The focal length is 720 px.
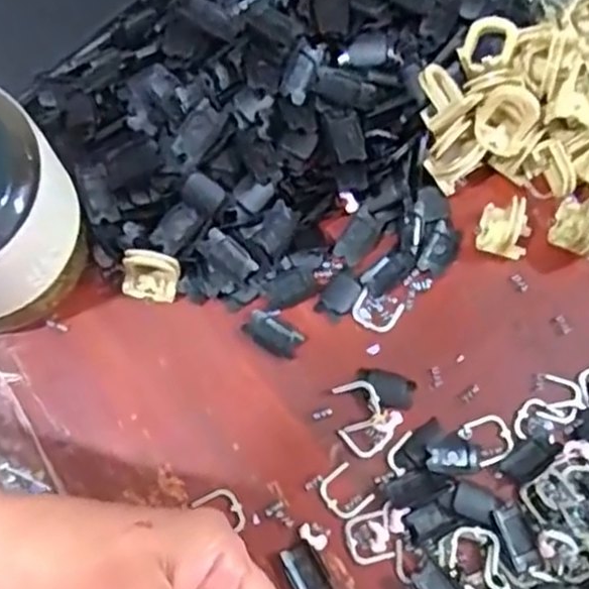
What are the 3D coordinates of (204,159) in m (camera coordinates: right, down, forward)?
(-0.035, -0.053, 0.290)

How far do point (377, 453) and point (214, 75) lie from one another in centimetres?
16.3

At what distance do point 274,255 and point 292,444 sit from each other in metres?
0.077

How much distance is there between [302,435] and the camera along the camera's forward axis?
0.285m

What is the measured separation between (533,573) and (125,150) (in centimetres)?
22.9

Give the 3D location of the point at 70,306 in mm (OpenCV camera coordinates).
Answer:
(-91, 5, 298)

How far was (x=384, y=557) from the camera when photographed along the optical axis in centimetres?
27.0

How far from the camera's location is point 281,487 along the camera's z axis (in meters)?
0.278

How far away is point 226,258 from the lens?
0.969 feet

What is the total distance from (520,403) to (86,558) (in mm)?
177

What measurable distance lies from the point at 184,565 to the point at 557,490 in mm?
149

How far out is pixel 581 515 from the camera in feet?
0.880

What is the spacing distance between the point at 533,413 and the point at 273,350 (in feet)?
0.357

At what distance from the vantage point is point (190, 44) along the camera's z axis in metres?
0.292

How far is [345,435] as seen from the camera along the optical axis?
11.18 inches

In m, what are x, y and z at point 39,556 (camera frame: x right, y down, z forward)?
(-0.071, 0.073, 0.200)

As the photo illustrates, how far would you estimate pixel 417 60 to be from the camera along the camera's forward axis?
30.1 cm

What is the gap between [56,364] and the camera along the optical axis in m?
0.295
